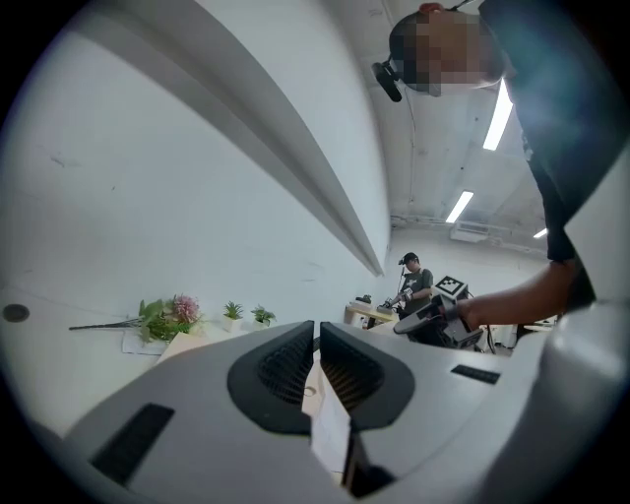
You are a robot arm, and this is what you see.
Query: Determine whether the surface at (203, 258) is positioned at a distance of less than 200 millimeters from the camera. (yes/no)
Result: No.
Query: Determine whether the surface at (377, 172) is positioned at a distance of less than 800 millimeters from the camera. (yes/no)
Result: No.
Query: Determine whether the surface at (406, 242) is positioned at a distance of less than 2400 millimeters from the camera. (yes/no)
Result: No.
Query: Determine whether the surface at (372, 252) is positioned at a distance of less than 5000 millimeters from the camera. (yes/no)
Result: Yes.
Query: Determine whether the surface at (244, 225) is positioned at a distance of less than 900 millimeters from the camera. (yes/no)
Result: Yes.
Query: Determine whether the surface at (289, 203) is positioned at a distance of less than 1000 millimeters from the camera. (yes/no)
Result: Yes.
